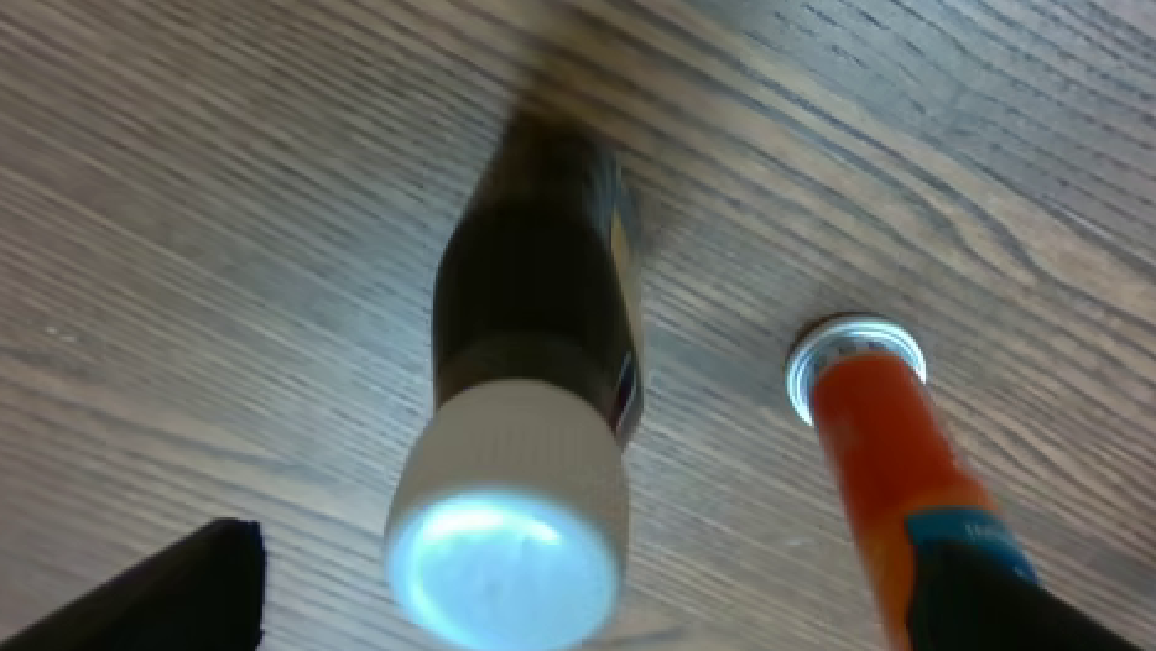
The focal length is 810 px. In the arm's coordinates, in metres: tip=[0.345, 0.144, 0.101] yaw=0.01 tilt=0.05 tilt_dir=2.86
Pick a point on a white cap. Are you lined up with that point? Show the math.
White cap: pixel (513, 503)
Where the gripper would land: (578, 564)
Error right in the picture ≈ -0.007 m
Error up in the picture ≈ 0.012 m
Picture right, in the arm's axes = (cos(yaw), sin(yaw)) = (cos(0.01), sin(0.01)) = (1.000, 0.010)
Picture up, in the arm's axes = (-sin(yaw), cos(yaw)) = (-0.010, 1.000)
Move = error right × picture right + error up × picture up = -0.007 × (1.000, 0.010) + 0.012 × (-0.010, 1.000) = (-0.007, 0.012) m
New position = tip + move = (0.345, 0.144) + (-0.007, 0.012) = (0.338, 0.156) m
Distance to move = √((-0.007)² + 0.012²) = 0.014 m
Lined up (within 0.02 m)? 0.014 < 0.02, so yes
